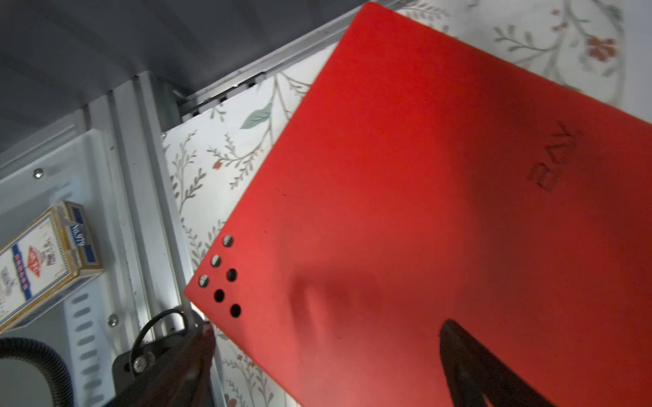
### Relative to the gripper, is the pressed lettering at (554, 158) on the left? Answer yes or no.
No.

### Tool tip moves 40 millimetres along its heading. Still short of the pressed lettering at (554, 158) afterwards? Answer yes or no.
Yes.

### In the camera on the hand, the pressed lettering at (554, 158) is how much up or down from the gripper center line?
49 millimetres up.

